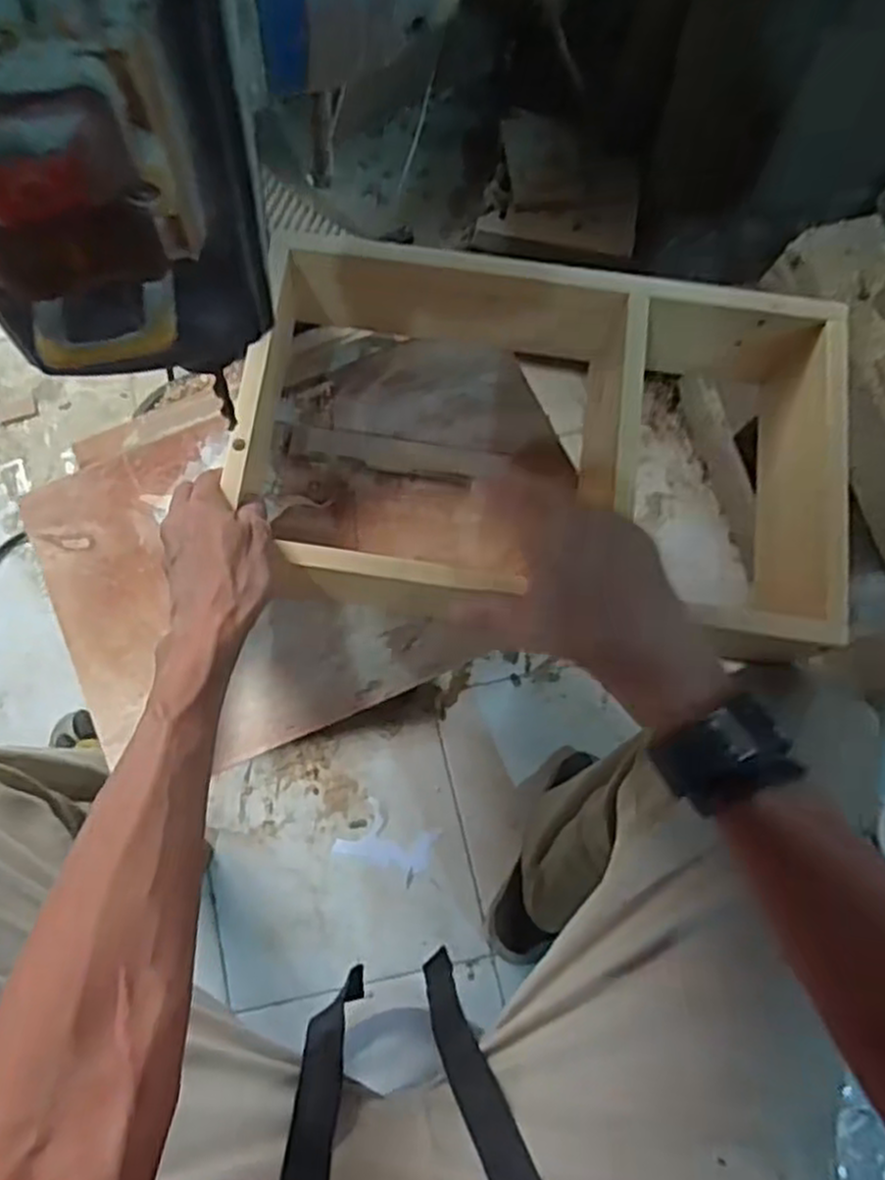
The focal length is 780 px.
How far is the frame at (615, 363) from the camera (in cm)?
53.6
